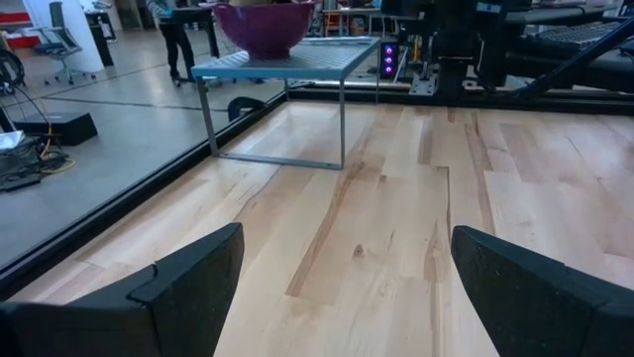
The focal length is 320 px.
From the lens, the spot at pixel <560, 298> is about 0.065 metres away.
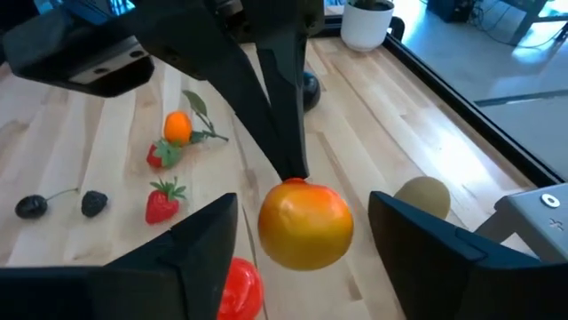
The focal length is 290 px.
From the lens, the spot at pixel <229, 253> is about 0.094 metres away.
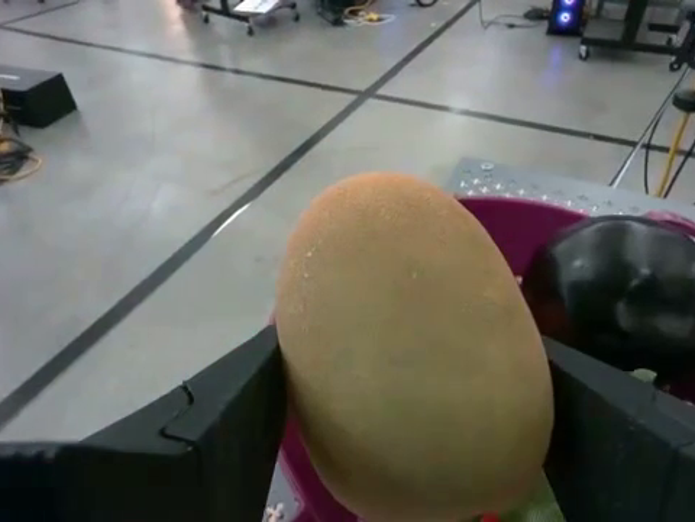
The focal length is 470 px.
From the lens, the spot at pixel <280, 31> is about 3.719 metres away.
